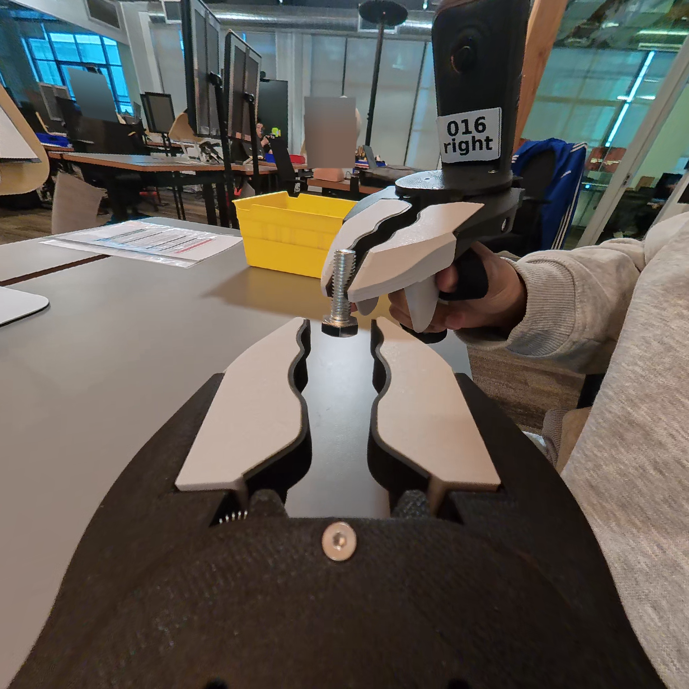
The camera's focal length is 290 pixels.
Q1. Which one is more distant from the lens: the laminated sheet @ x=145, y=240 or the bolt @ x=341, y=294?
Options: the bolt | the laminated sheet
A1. the laminated sheet

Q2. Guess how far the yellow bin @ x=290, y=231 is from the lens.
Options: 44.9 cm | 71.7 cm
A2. 44.9 cm

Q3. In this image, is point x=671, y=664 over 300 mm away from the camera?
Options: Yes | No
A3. No

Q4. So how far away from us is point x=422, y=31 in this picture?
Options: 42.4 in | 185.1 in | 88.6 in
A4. 185.1 in

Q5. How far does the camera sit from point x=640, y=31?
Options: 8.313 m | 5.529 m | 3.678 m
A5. 3.678 m

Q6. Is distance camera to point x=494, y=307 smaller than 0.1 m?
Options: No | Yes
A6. No

